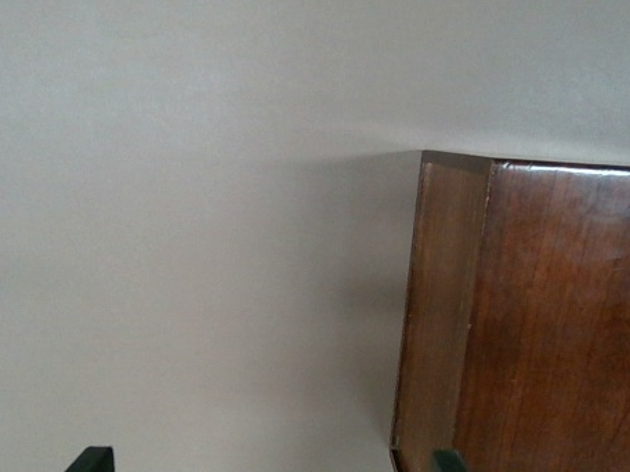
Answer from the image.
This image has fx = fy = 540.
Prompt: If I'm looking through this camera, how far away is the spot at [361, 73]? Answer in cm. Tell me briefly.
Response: About 54.3 centimeters.

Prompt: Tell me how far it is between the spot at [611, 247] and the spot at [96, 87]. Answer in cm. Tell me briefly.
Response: My estimate is 48.0 centimeters.

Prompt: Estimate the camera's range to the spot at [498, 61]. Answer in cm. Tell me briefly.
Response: 54.4 centimeters or so.

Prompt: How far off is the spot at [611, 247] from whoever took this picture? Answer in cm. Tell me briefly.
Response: The spot at [611, 247] sits about 36.0 centimeters away.

